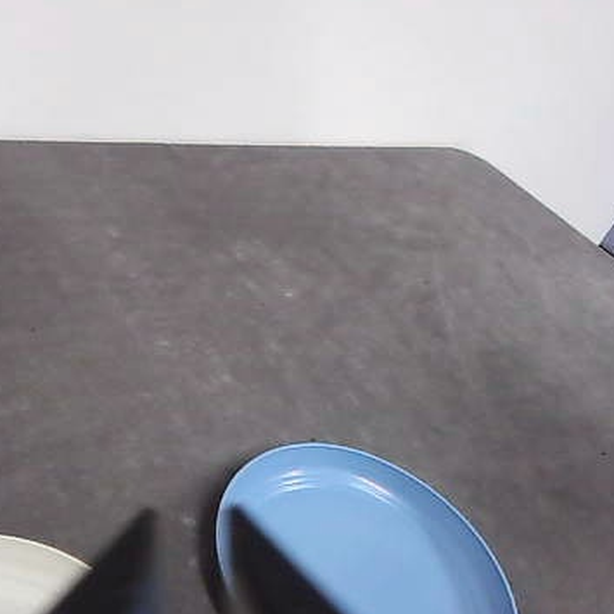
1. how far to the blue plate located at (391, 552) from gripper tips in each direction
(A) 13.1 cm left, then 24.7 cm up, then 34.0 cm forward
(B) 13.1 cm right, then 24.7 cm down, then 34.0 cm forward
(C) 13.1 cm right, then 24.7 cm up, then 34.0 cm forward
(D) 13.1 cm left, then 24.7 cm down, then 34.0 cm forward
(B) 13.1 cm right, then 24.7 cm down, then 34.0 cm forward
